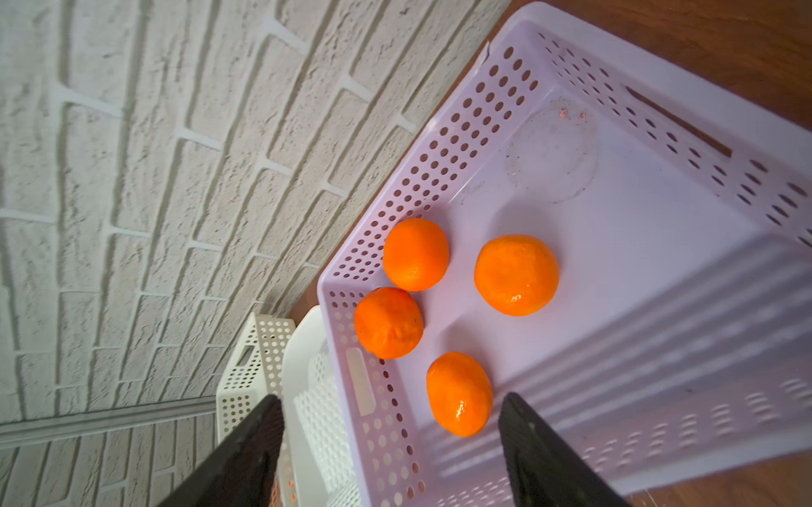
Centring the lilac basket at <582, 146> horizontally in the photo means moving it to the left.
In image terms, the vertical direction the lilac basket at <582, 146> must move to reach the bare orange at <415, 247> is down.
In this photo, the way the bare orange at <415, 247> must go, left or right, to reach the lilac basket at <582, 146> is right.
